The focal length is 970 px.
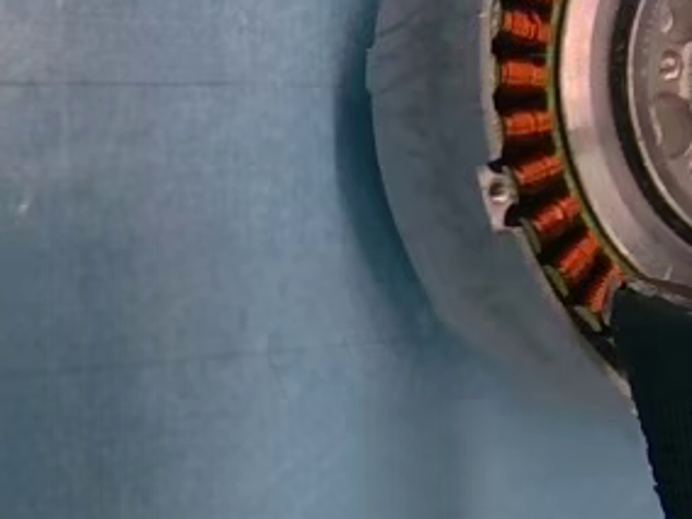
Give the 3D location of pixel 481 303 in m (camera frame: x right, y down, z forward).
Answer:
(0.018, 0.006, 0.135)

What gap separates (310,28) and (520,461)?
0.08 metres

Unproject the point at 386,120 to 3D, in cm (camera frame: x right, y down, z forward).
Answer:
(0.5, -1.9, 13.4)

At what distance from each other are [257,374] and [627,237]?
54mm

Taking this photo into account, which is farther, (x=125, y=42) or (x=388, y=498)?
(x=388, y=498)

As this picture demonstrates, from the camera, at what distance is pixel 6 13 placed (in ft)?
0.40

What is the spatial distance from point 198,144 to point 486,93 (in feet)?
0.13

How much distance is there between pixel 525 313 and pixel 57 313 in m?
0.06

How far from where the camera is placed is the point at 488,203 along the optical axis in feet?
0.41

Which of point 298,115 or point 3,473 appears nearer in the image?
point 3,473

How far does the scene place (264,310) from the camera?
0.464 feet

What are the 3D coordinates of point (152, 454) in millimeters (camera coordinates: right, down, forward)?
(-27, 27, 133)

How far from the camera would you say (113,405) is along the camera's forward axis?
130mm

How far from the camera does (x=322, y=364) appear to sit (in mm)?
147

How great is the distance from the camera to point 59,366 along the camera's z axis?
4.97 inches

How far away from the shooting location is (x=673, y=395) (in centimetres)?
9.6

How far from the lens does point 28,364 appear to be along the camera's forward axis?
0.407 ft

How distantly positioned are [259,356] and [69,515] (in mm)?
35

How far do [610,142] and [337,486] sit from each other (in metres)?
0.06

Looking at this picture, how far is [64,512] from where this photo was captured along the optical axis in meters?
0.13
